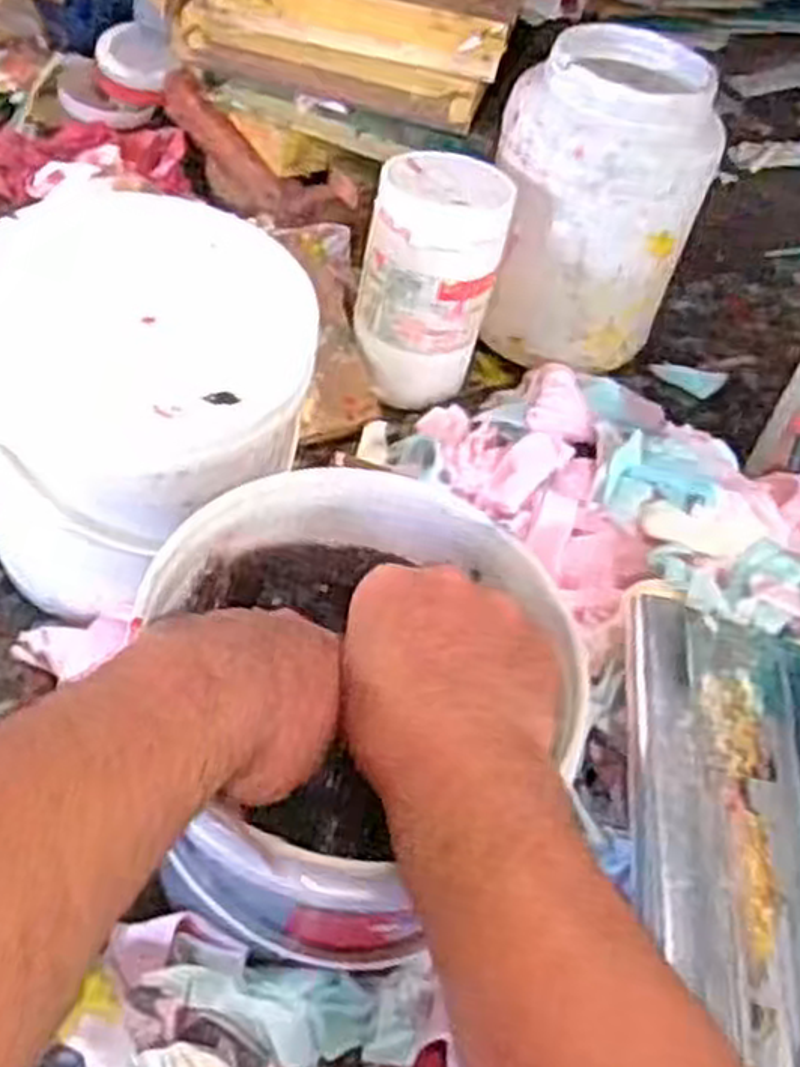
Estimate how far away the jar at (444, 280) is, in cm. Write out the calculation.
Endpoints: (455, 153), (398, 409)
Real size ≈ 19.0 cm
Apparent size = sqrt((455 - 398)^2 + (409 - 153)^2) = 262 px
Focal length ≈ 1120 px
Distance from the camera = focal length * real size / apparent size = 1120 * 19.0 / 262 = 81.2 cm
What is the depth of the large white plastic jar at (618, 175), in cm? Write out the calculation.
Endpoints: (635, 27), (569, 368)
Real size ≈ 26.3 cm
Apparent size = sqrt((635 - 569)^2 + (368 - 27)^2) = 347 px
Distance from the camera = focal length * real size / apparent size = 1120 * 26.3 / 347 = 84.9 cm
